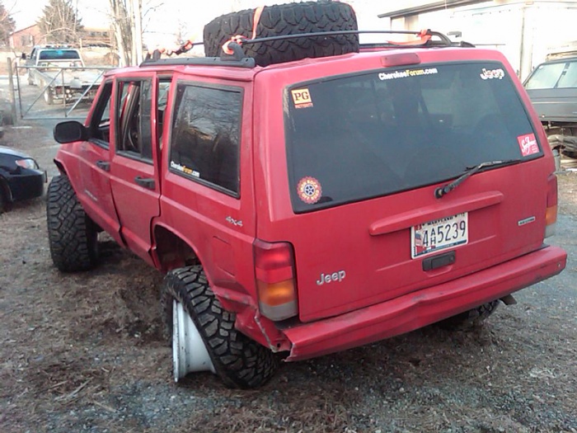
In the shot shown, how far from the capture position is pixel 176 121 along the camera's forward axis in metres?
3.38

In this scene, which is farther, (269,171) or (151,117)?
(151,117)

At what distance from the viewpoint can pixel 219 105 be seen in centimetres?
303

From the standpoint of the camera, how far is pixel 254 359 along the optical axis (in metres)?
3.15

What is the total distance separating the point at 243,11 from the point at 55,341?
2461mm

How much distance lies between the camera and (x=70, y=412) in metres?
3.17

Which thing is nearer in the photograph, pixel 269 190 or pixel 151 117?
pixel 269 190

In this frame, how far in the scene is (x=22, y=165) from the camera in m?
7.57

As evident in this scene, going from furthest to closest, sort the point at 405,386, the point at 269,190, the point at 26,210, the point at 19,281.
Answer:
the point at 26,210
the point at 19,281
the point at 405,386
the point at 269,190

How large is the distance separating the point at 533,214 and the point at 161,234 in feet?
7.15

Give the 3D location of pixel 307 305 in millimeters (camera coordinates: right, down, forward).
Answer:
(87, 399, 2688)

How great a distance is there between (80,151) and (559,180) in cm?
719

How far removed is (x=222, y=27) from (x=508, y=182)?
1902 mm

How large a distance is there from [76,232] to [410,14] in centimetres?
1963

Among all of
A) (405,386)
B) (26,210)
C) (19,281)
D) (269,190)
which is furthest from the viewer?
(26,210)

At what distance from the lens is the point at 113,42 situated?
2861 cm

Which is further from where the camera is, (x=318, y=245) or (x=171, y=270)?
(x=171, y=270)

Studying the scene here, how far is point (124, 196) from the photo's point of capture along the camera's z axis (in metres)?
4.16

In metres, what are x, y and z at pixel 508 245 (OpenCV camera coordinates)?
(1.18, 0.15, 3.20)

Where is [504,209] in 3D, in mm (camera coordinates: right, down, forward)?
(1128, -39, 3125)

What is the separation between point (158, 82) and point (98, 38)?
41.3 m

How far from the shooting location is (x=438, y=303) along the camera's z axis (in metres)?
2.94

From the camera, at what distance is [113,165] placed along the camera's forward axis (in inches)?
169
